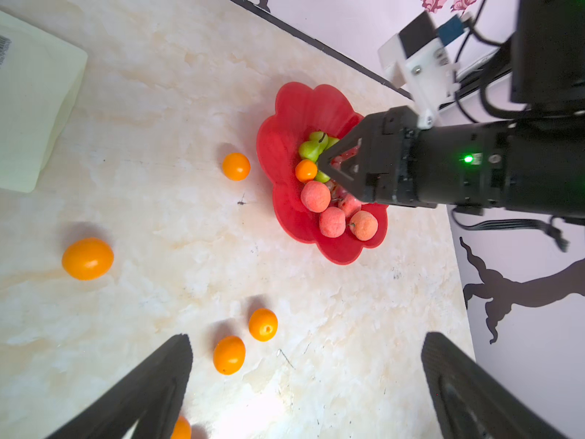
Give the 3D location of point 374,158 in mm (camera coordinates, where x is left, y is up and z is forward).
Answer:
(-62, 42, 178)

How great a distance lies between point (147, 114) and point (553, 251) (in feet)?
2.603

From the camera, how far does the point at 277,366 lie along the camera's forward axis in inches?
12.10

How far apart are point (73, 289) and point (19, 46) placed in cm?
19.5

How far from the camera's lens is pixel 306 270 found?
35.4 centimetres

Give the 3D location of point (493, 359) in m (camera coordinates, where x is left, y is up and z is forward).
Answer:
(-0.511, -0.331, 0.609)

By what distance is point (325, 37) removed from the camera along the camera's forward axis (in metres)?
0.480

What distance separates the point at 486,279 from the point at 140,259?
759 mm

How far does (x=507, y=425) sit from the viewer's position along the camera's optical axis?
0.056m

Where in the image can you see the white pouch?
[7, 95]

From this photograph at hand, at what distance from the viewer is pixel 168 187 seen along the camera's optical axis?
0.897ft

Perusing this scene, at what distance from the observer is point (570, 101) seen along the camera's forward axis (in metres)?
0.112

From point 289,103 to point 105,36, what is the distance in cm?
20.9

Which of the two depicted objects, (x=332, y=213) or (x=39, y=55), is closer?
(x=39, y=55)

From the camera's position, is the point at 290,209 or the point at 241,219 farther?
the point at 290,209

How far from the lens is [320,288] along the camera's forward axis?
1.184 ft

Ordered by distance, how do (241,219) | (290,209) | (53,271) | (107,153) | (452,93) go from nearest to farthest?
(452,93) < (53,271) < (107,153) < (241,219) < (290,209)

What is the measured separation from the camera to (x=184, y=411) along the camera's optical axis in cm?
24.9
